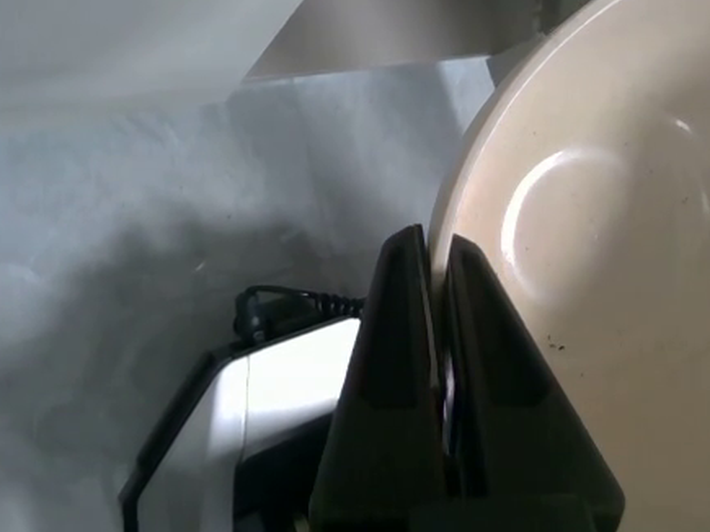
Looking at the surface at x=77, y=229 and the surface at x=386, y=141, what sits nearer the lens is the surface at x=77, y=229.
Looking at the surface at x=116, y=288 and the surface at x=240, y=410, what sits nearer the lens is the surface at x=240, y=410.
